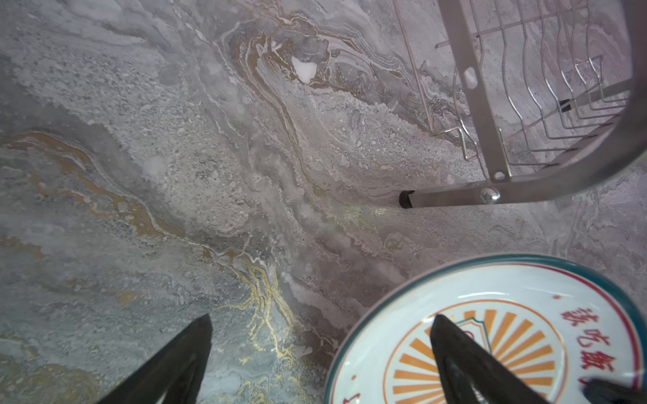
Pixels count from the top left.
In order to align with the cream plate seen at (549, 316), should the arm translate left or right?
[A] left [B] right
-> B
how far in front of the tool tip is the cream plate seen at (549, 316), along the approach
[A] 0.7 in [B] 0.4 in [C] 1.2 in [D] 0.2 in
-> C
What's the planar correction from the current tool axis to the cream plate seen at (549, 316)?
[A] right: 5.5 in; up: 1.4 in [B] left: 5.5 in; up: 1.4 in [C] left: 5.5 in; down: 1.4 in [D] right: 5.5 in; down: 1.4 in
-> D
